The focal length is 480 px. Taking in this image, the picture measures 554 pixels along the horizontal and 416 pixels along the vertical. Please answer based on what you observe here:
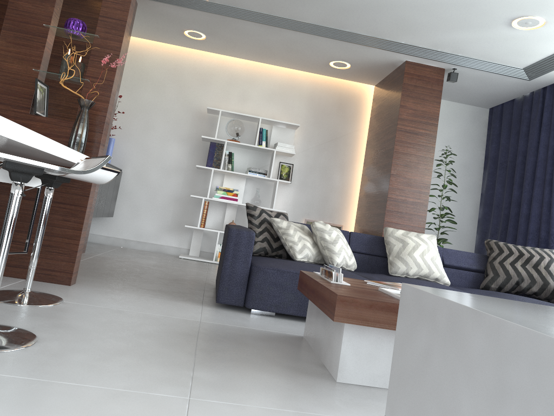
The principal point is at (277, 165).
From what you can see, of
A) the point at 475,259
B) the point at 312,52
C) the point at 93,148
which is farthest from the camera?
the point at 312,52

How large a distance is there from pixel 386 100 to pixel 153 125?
286cm

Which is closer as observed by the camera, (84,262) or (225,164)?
(84,262)

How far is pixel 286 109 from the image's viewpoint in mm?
6194

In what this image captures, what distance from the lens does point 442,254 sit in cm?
409

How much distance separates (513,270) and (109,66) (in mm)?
3410

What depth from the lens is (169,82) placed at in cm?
604

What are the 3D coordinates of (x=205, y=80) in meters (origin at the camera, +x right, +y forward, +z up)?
(-0.91, 6.10, 1.08)

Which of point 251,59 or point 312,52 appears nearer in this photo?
point 312,52

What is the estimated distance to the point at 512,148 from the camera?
5.74 metres

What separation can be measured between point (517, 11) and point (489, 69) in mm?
1293

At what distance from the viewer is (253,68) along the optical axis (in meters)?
6.20

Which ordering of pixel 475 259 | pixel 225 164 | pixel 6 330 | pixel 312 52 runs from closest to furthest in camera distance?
pixel 6 330 → pixel 475 259 → pixel 312 52 → pixel 225 164

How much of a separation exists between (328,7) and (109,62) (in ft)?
7.01

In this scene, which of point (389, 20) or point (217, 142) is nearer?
point (389, 20)

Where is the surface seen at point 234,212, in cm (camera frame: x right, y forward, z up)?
(-53, 594, -58)

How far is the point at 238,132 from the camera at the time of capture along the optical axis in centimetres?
579

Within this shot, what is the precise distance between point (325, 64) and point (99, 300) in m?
4.04

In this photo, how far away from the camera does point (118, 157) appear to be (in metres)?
5.86

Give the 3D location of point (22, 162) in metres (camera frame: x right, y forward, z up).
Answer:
(-0.85, 1.60, 0.01)

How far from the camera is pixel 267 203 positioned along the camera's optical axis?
603 cm

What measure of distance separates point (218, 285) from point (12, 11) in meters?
2.14

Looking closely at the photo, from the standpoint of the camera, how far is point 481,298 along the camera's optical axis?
65 cm
